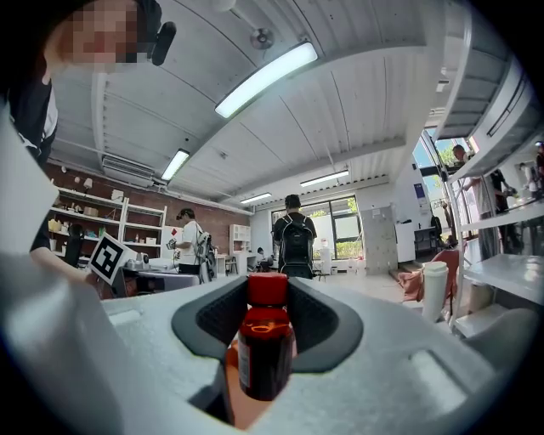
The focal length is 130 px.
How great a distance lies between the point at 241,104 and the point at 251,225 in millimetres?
4664

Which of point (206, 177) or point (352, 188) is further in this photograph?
point (352, 188)

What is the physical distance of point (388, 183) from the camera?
318.1 centimetres

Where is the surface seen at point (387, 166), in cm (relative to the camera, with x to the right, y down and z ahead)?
(327.1, -135.9, 274.8)

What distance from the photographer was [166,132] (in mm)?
1623

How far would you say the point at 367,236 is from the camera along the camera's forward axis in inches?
121.85

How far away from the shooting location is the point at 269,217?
5063mm

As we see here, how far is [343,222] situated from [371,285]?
2359 mm

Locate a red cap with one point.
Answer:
(268, 290)

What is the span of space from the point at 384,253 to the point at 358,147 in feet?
9.256

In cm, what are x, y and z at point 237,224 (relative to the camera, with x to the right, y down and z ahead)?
(-140.3, 40.2, 534.4)

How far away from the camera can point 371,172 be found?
3.142m

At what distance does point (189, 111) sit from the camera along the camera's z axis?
4.510ft

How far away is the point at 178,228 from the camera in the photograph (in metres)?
2.956

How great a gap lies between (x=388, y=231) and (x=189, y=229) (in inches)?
179.36

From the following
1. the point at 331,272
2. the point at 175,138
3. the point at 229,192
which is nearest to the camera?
the point at 175,138

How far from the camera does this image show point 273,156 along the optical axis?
8.614ft

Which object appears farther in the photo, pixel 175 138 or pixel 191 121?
pixel 175 138
